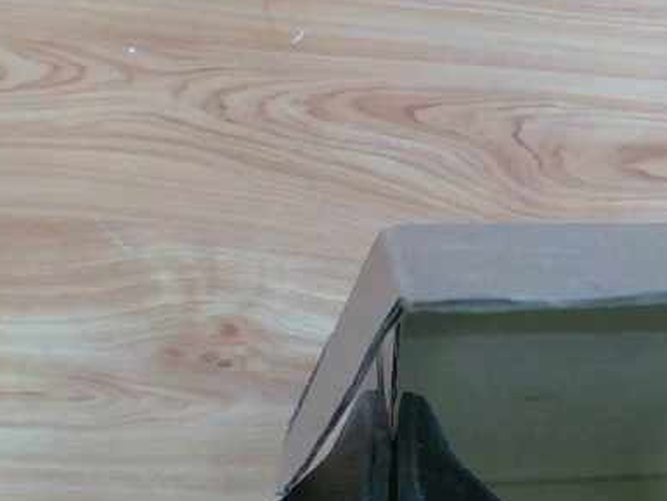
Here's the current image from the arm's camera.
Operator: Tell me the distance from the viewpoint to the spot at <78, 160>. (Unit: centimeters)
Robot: 27.7
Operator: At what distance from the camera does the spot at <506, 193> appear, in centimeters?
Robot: 26.7
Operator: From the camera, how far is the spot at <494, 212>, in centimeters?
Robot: 26.3
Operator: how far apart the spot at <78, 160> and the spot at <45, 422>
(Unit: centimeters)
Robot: 9.7
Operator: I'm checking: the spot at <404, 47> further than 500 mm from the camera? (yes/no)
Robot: No.
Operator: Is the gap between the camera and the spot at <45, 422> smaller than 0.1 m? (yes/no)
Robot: No.
